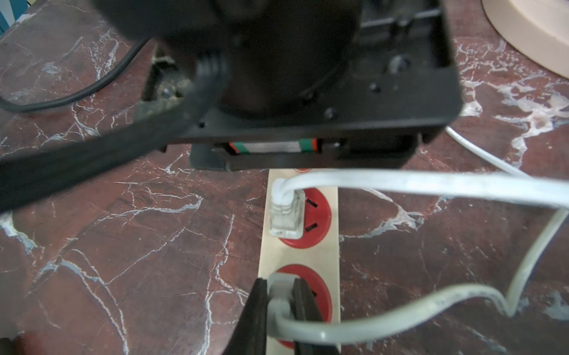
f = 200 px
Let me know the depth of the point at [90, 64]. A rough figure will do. about 25 centimetres
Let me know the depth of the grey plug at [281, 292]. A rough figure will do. about 8 centimetres
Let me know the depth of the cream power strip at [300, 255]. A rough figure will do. about 12 centimetres
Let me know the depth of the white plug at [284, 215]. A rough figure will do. about 10 centimetres
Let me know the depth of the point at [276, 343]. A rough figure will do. about 10 centimetres
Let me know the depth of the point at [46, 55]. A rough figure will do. about 26 centimetres
